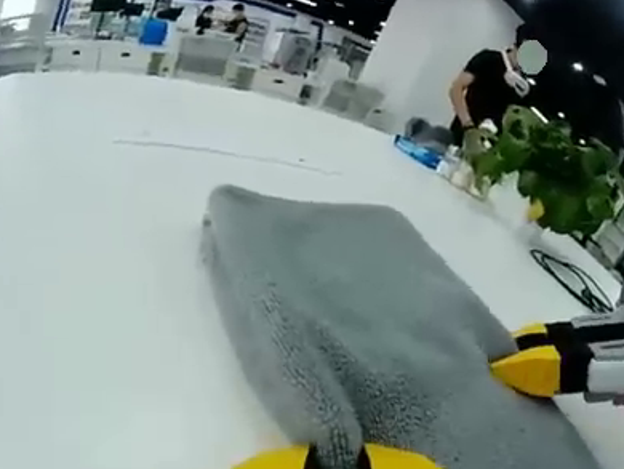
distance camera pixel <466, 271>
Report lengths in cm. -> Pixel <466, 271> sits about 33.3cm away.
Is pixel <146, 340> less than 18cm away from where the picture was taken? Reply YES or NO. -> YES
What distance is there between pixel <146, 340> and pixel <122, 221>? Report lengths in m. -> Best guess: 0.101m.
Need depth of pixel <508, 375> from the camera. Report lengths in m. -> Pixel <508, 375> sits about 0.165m away.
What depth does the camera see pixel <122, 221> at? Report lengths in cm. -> I'd estimate 19.9cm.
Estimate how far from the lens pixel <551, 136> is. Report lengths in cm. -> 55.6cm, roughly.
